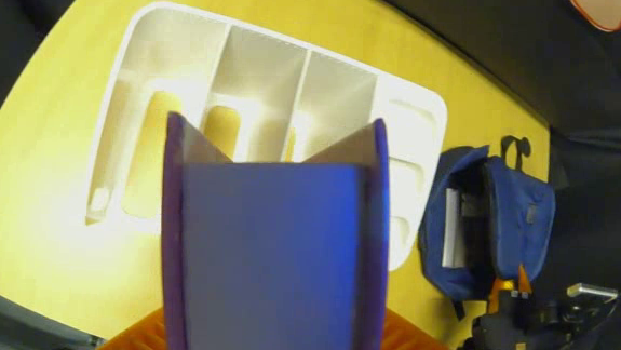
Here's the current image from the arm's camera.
<question>Verify: the book at <274, 287> has smaller depth from the camera than the blue schoolbag at <498, 228>. Yes or no?</question>
<answer>yes</answer>
<question>i need the depth for the yellow wooden table at <38, 179></question>
<answer>Estimated at 33.3 cm.</answer>
<question>Does the spot at pixel <451, 265> or the white bookshelf at <190, 82> sit farther from the camera?</question>
<answer>The spot at pixel <451, 265> is more distant.</answer>
<question>What distance separates the spot at pixel <19, 247> from the camera?</question>
<answer>Roughly 31.5 cm.</answer>
<question>Need depth of the spot at pixel <48, 184> from the camera.</question>
<answer>Approximately 33.9 cm.</answer>
